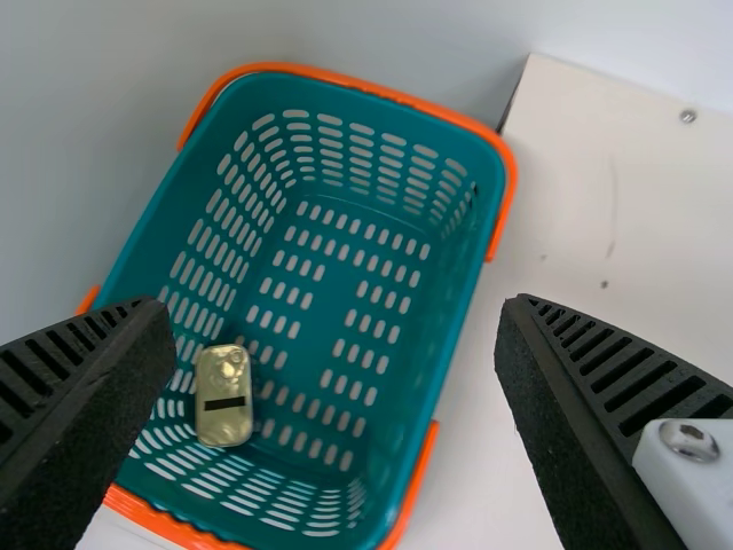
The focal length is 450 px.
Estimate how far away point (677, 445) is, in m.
0.06
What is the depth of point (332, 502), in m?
0.40
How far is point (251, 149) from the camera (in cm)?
44.8
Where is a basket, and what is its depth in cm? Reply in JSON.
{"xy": [324, 214], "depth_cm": 56.7}
